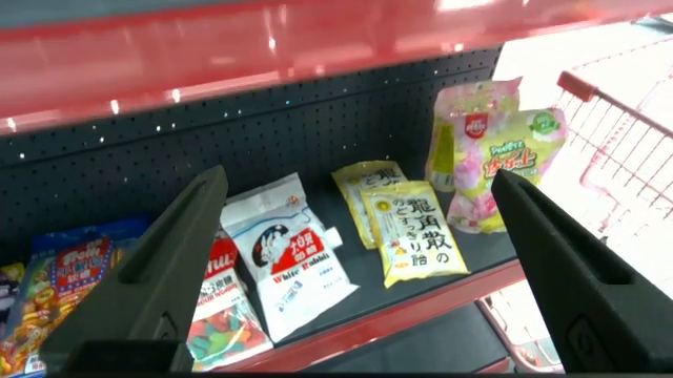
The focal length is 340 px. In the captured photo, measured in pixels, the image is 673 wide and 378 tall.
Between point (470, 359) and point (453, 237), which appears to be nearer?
point (453, 237)

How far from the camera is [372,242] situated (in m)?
0.562

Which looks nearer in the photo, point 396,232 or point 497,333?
point 396,232

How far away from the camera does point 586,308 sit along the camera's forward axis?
0.250ft

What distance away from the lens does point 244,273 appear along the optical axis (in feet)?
1.687

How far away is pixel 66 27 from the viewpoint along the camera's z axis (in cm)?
14.7

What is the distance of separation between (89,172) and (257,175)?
25.1 centimetres

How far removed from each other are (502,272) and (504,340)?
1.310 feet

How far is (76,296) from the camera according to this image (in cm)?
46.9

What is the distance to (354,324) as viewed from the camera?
0.486 metres

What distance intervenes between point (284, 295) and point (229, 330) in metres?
0.083

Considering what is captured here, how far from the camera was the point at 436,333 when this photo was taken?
0.856 meters

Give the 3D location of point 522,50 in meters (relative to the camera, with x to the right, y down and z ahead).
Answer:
(0.367, -0.282, 0.678)

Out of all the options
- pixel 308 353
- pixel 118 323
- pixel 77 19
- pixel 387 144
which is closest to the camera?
pixel 118 323

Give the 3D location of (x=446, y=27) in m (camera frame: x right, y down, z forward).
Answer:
(0.064, -0.096, 0.199)

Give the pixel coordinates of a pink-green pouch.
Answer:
[494,167]

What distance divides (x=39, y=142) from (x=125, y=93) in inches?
16.80

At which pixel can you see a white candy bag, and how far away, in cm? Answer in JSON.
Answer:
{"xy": [289, 252], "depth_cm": 51.1}

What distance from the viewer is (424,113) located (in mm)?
680
